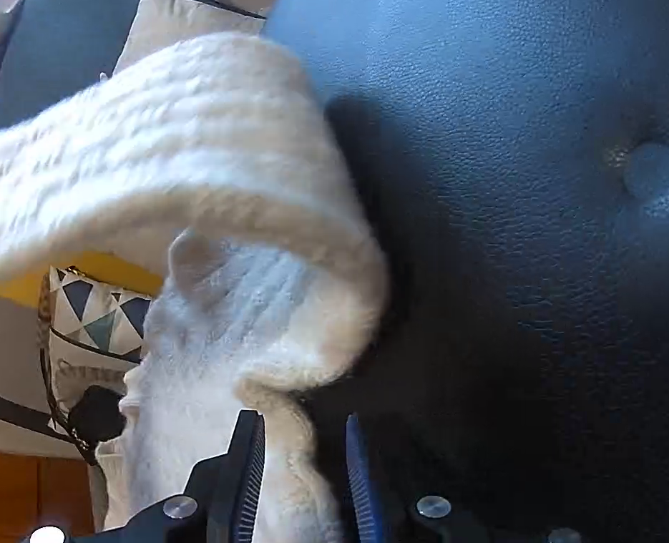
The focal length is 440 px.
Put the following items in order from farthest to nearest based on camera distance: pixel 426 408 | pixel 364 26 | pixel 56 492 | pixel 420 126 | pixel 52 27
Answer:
pixel 56 492 → pixel 52 27 → pixel 364 26 → pixel 420 126 → pixel 426 408

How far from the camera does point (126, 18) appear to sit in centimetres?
67.6

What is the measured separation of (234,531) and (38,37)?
3.210ft

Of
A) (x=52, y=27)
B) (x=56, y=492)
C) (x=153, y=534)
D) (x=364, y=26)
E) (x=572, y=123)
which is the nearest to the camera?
(x=153, y=534)

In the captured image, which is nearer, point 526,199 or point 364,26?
point 526,199

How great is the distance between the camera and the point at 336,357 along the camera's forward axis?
0.144m

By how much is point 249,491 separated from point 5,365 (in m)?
1.260

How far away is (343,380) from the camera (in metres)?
0.149

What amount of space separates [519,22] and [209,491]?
15.0 centimetres

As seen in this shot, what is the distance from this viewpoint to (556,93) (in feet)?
0.322

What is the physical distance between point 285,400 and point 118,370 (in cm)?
83.0

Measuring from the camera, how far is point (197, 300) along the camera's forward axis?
0.235 metres

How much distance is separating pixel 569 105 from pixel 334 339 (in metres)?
0.100

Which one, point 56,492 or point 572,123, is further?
point 56,492

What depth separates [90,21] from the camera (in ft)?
2.175

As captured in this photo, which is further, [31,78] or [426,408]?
[31,78]

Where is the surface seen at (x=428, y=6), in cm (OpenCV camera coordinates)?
(3.8, -10.2, 14.5)

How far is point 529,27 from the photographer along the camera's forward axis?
106 mm

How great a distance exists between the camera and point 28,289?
2.762 ft

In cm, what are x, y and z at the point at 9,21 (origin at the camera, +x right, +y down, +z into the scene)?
(-65.8, -54.5, 61.7)

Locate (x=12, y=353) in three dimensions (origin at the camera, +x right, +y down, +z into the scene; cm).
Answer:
(-86.0, 20.8, 93.2)

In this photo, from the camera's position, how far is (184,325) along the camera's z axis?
246 millimetres

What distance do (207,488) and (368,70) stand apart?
6.42 inches
